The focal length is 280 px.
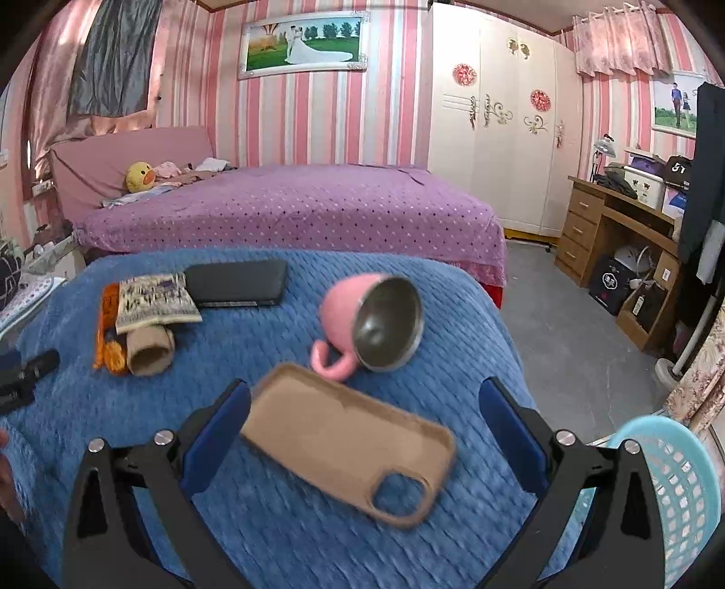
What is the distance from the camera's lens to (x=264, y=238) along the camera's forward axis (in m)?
0.927

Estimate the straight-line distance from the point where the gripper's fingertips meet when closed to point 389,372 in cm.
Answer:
9.9

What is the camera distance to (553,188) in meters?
2.035

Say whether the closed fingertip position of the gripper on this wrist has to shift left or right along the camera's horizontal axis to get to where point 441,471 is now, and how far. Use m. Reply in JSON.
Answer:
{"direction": "right", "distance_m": 0.048}

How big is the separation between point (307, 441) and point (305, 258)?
0.266 meters

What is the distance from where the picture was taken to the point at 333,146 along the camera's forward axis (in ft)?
8.243

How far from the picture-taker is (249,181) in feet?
4.494

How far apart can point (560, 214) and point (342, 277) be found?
2.771 m

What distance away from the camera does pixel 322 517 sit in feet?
0.407

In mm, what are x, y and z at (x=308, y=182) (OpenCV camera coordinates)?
(-258, -547, 1232)

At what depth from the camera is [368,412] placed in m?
0.188

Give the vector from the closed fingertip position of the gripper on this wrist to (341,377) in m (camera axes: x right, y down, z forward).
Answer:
(-0.018, 0.025, 0.081)

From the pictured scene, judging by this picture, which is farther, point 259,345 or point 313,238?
point 313,238

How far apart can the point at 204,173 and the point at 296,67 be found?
143.5 cm

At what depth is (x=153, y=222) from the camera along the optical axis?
0.889 meters

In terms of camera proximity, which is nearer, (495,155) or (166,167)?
(166,167)

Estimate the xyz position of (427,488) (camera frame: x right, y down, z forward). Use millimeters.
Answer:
(39, 117, 139)

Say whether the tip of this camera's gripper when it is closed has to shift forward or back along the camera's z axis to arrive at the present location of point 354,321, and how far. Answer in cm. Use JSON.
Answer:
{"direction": "forward", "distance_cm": 6.9}

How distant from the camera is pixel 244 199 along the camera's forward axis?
95.2 cm

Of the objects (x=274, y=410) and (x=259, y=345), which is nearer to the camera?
(x=274, y=410)

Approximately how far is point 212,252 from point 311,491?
0.383 meters

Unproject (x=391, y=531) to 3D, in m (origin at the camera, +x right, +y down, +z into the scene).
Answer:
(0.016, 0.133, 0.116)

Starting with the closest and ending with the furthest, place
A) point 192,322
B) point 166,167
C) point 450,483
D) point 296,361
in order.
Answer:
point 450,483
point 296,361
point 192,322
point 166,167

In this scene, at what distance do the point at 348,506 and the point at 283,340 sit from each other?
168 mm

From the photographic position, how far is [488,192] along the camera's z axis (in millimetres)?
2126

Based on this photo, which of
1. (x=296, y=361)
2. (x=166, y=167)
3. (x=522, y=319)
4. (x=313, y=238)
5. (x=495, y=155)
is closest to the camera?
(x=296, y=361)

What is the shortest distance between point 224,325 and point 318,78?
2892mm
